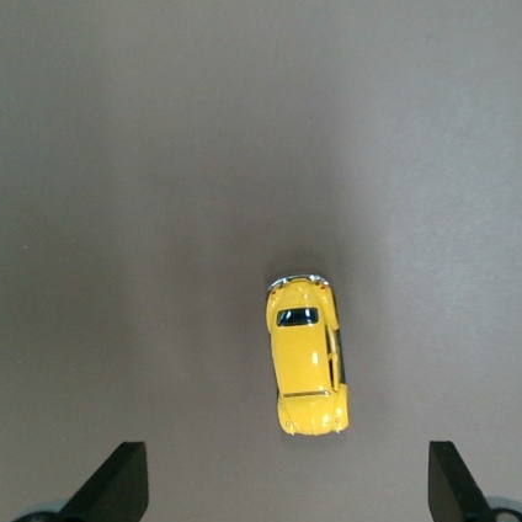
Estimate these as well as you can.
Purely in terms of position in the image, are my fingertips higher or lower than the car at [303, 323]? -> Lower.
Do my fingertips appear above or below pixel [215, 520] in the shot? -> Above.
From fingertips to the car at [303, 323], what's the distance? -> Approx. 13.2 centimetres.
